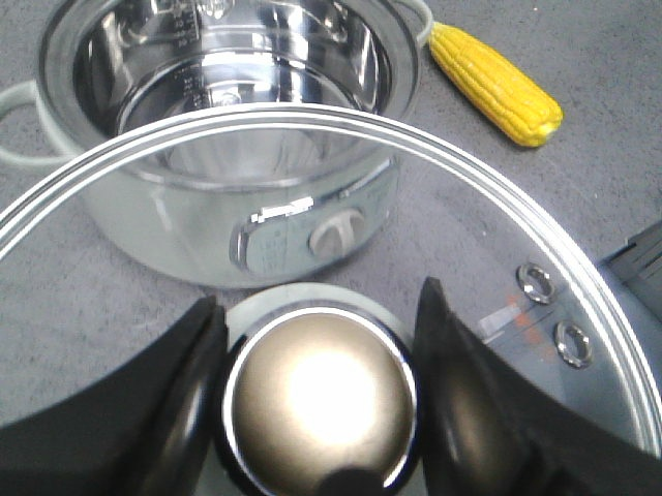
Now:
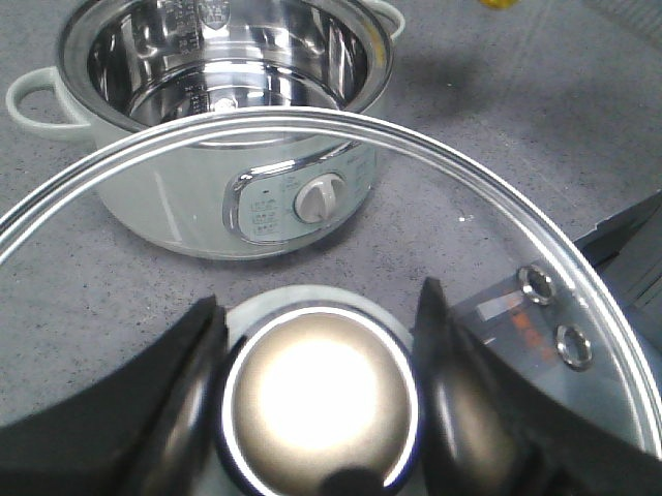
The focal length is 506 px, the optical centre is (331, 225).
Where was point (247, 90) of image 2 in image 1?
[253, 86]
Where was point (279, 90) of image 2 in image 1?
[290, 86]
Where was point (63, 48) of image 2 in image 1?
[44, 60]
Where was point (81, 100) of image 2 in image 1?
[65, 128]
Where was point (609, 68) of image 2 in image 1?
[645, 52]
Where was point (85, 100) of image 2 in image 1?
[69, 127]
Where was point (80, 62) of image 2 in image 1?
[63, 77]
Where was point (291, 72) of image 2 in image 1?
[304, 67]
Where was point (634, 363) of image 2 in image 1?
moved
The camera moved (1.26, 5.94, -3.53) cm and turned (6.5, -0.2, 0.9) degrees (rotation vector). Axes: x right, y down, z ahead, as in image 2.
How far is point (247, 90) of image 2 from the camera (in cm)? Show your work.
Same point in image 1: (253, 86)
Lens distortion: small
With the camera's turn undone = (253, 86) rotated by (-6.5, 0.2, -0.9) degrees = (255, 147)
Shift in y = 147 - 90 = 57 px
Pixels from centre = 147 - 225 = -78 px
Depth = (focal length · move down - pixels from centre · move ahead) / shift = (506 · 5.94 - (-78) · (-3.53)) / 57 = (3005.64 - 275.34) / 57 = 2730.3 / 57 = 47.9 cm
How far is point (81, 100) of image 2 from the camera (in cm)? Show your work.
Same point in image 1: (65, 128)
Lens distortion: small
With the camera's turn undone = (65, 128) rotated by (-6.5, 0.2, -0.9) degrees = (70, 191)
Shift in y = 191 - 100 = 91 px
Pixels from centre = 191 - 225 = -34 px
Depth = (focal length · move down - pixels from centre · move ahead) / shift = (506 · 5.94 - (-34) · (-3.53)) / 91 = (3005.64 - 120.02) / 91 = 2885.62 / 91 = 31.7 cm
